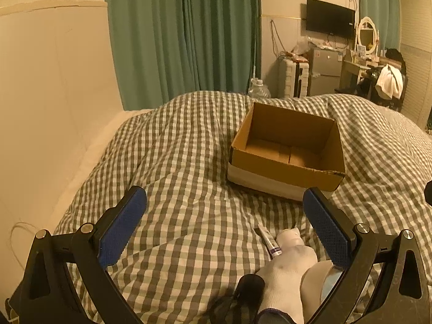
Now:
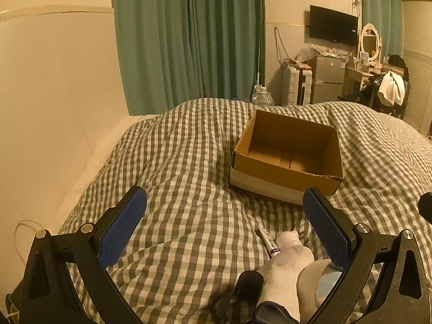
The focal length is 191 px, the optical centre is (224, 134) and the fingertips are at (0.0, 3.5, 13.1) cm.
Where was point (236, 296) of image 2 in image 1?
[236, 300]
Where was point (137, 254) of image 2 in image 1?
[131, 258]
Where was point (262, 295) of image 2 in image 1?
[263, 301]
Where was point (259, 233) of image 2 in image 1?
[259, 231]
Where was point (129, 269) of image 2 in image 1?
[123, 273]
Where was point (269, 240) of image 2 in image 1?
[269, 238]
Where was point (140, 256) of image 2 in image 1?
[135, 260]
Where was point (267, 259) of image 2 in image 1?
[268, 259]
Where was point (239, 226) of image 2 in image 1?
[238, 225]
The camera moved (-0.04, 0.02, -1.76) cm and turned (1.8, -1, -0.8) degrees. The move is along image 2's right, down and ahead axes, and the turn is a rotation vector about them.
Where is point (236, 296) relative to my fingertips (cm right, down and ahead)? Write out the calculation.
Match in image 1: (236, 300)
Lens distortion: too large to triangulate
Depth by eye: about 14.4 cm
Right of the camera: about 1.3 cm
Down from the camera: about 16.9 cm
Offset = (right, down, depth) - fingertips = (1.3, 16.9, 14.4) - (0.0, 3.5, 13.1) = (1.3, 13.4, 1.3) cm
Between the fingers? no
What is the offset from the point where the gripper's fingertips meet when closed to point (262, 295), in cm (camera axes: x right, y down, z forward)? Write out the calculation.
Match in image 1: (263, 301)
Lens distortion: too large to triangulate
Depth by eye: about 13.9 cm
Right of the camera: about 3.9 cm
Down from the camera: about 16.5 cm
Offset = (right, down, depth) - fingertips = (3.9, 16.5, 13.9) - (0.0, 3.5, 13.1) = (3.9, 13.0, 0.8) cm
Between the fingers? no
